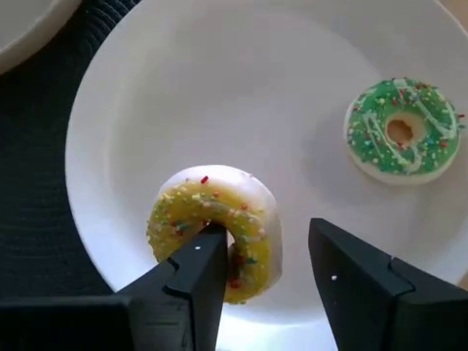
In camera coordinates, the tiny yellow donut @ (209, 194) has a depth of 9.4 centimetres.
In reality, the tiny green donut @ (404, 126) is 4.9 centimetres wide.
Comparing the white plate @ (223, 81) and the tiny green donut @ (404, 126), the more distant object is the white plate.
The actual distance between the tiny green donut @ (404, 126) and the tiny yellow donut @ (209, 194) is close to 10.1 centimetres.
